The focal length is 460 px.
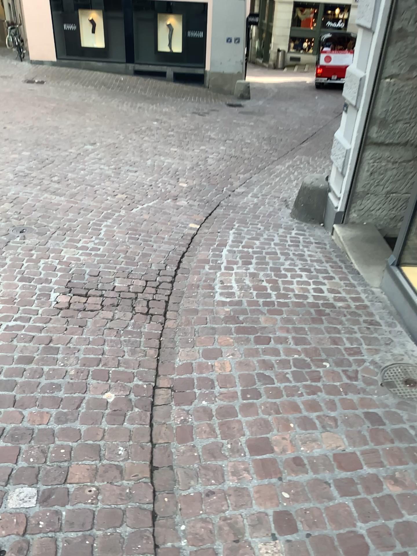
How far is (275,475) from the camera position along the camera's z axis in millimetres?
1741

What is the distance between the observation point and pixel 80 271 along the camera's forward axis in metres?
3.23

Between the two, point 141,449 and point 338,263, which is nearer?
point 141,449

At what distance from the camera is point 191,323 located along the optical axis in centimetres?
272

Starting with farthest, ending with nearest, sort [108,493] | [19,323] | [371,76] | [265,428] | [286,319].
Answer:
[371,76] → [286,319] → [19,323] → [265,428] → [108,493]

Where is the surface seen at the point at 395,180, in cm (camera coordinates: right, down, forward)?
(161, -79, 396)

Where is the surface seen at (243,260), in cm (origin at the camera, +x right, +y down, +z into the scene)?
(28, -9, 358)

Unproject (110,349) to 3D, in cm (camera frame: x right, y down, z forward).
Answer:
(-51, 41, 244)

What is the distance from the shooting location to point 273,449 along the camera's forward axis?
185 centimetres

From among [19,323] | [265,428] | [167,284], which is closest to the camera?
[265,428]

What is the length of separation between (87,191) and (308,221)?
2.28 meters

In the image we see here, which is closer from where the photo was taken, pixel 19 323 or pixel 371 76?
pixel 19 323

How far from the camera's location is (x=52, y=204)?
439 centimetres

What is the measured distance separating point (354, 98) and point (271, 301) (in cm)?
186

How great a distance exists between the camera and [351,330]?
2.68 metres

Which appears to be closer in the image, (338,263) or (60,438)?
(60,438)

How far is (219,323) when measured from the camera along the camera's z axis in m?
2.73

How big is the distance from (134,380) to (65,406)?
13.8 inches

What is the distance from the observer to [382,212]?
13.5ft

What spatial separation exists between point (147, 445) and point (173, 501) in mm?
283

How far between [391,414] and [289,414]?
46 centimetres

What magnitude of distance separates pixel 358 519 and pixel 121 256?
2.47 meters

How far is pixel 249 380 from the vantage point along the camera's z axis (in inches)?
89.1
